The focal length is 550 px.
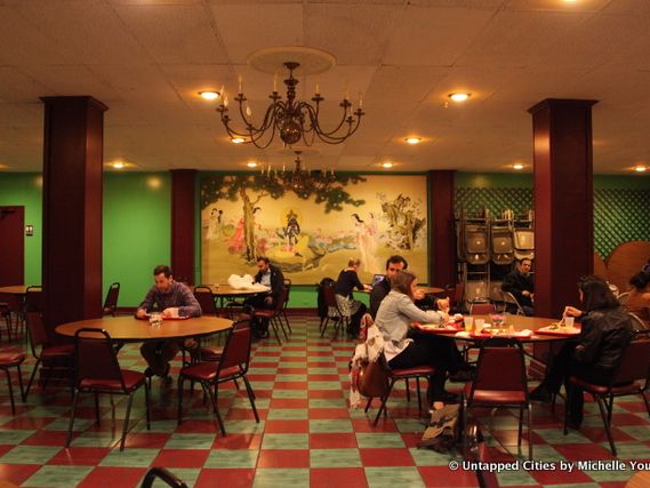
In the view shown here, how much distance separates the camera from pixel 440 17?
3677 millimetres

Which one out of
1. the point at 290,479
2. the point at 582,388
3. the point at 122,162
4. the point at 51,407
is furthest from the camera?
the point at 122,162

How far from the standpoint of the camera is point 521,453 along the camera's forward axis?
379cm

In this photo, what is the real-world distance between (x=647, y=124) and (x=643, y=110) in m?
0.87

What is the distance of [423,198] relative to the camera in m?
11.6

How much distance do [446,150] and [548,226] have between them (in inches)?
137

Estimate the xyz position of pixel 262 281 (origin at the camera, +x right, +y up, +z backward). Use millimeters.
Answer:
(-1047, -628, -9116)

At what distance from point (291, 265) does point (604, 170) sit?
6.80 meters

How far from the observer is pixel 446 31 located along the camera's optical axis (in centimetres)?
392

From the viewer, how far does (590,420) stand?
14.9 ft

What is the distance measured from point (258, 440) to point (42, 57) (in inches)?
138

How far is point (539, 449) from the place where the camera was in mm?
3880

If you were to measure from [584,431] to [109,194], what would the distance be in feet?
33.3

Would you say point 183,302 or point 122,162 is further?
point 122,162

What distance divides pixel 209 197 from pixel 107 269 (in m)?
2.66

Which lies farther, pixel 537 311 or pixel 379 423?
pixel 537 311

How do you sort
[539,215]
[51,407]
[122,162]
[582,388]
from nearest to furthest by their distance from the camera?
[582,388] → [51,407] → [539,215] → [122,162]

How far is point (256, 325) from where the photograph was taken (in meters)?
8.92

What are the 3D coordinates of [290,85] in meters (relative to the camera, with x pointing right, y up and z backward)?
(-0.25, 1.17, -4.04)

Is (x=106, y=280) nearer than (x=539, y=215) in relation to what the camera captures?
No

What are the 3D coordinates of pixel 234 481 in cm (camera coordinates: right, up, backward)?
(-55, -145, -333)

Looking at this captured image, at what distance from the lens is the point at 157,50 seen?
14.0ft

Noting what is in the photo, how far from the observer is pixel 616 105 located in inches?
237
